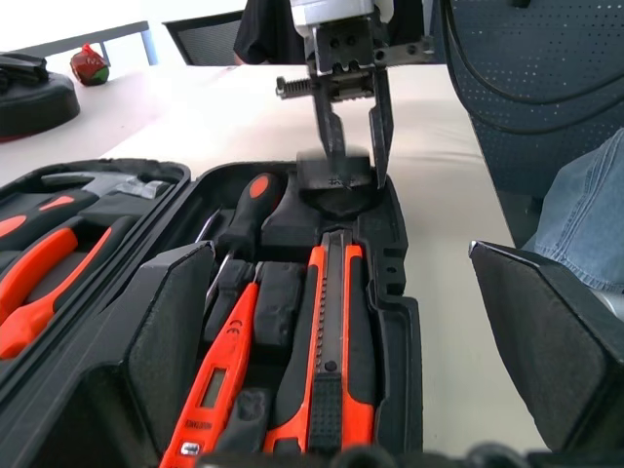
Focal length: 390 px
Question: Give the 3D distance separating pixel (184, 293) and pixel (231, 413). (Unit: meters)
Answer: roughly 0.08 m

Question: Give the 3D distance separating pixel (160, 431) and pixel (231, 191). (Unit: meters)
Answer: roughly 0.24 m

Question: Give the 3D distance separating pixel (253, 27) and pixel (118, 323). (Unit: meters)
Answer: roughly 1.07 m

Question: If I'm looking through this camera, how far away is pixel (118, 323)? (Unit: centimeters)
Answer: 6 cm.

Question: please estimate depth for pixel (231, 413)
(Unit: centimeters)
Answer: Somewhere near 14 cm.

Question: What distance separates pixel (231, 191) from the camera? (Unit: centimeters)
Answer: Depth: 29 cm.

